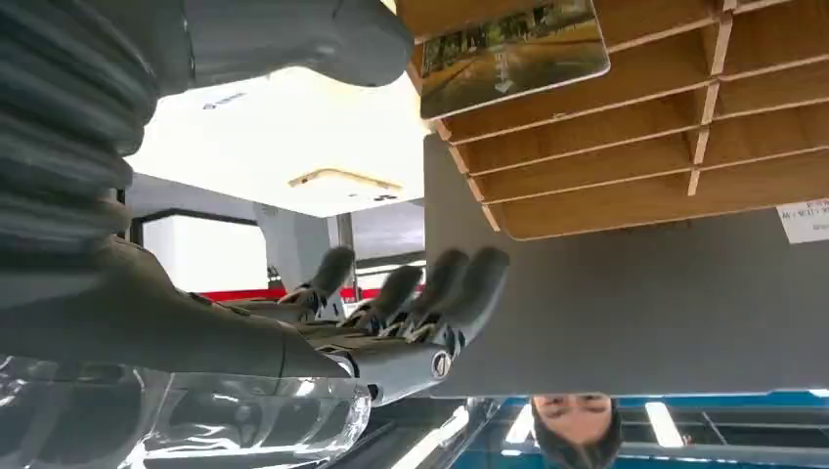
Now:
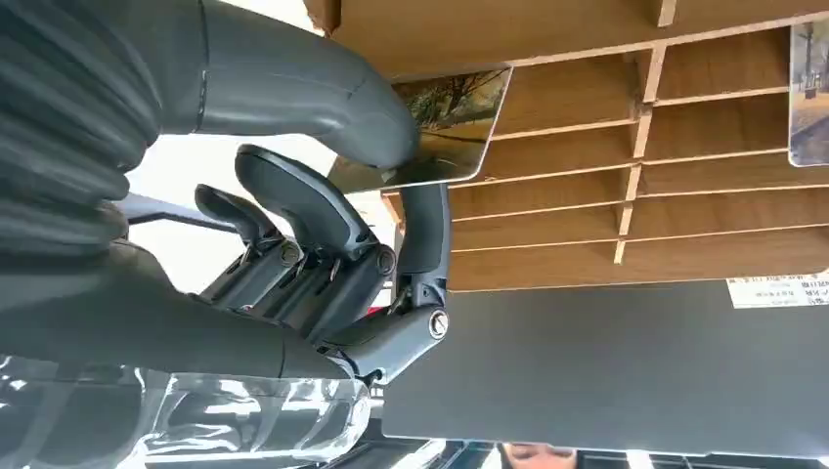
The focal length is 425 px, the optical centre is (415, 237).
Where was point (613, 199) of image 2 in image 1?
[688, 124]
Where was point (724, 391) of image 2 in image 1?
[786, 327]
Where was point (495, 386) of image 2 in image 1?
[546, 340]
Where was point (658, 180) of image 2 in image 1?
[736, 96]
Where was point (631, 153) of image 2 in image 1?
[708, 70]
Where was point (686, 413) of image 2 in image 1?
[747, 352]
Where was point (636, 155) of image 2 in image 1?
[714, 72]
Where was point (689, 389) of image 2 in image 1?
[748, 328]
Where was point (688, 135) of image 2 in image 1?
[775, 43]
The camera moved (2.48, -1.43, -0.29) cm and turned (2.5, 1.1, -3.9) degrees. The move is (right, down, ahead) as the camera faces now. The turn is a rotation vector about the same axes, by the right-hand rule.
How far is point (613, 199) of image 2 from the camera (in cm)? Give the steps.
Match in image 1: (688, 124)
Lens distortion: small
With the camera's turn undone = (688, 124) rotated by (-2.5, -1.1, 3.9) degrees = (680, 163)
Disparity in x = 680 − 613 = 67 px
Pixels from centre = 680 − 415 = 265 px
Depth = (focal length × move right − pixels from centre × move ahead) / disparity = (425 × 2.48 − 265 × (-0.29)) / 67 = (1054 − (-76.85)) / 67 = 1130.85 / 67 = 16.9 cm
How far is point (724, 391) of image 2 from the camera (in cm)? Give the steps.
Match in image 1: (786, 327)
Lens distortion: small
With the camera's turn undone = (786, 327) rotated by (-2.5, -1.1, 3.9) degrees = (768, 370)
Disparity in x = 768 − 724 = 44 px
Pixels from centre = 768 − 415 = 353 px
Depth = (focal length × move right − pixels from centre × move ahead) / disparity = (425 × 2.48 − 353 × (-0.29)) / 44 = (1054 − (-102.37)) / 44 = 1156.37 / 44 = 26.3 cm
